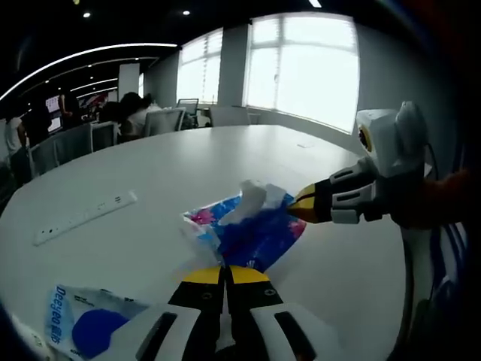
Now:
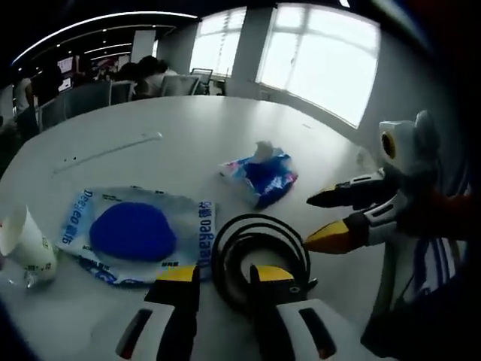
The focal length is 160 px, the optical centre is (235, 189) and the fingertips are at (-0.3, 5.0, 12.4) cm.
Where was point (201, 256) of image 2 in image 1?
out of view
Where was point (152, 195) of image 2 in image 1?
[121, 302]
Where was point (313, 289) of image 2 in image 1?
out of view
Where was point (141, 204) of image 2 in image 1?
[112, 315]
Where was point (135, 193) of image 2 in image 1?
[104, 298]
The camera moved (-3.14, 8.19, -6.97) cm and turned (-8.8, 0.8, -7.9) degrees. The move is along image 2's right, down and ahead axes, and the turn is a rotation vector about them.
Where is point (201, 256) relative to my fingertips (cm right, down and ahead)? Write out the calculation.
Match in image 1: out of view, so can't triangulate
Depth: about 15.9 cm
Right of the camera: about -3.7 cm
Down from the camera: about 7.2 cm
Offset = (right, down, depth) - fingertips = (-3.7, 7.2, 15.9) - (-0.3, 5.0, 12.4) = (-3.4, 2.2, 3.5) cm
Between the fingers? no
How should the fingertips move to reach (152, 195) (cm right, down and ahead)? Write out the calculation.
Match in image 1: (121, 302)
Lens distortion: too large to triangulate
Depth: about 19.5 cm
Right of the camera: about -11.1 cm
Down from the camera: about 0.7 cm
Offset = (right, down, depth) - fingertips = (-11.1, 0.7, 19.5) - (-0.3, 5.0, 12.4) = (-10.8, -4.3, 7.1) cm
Between the fingers? no
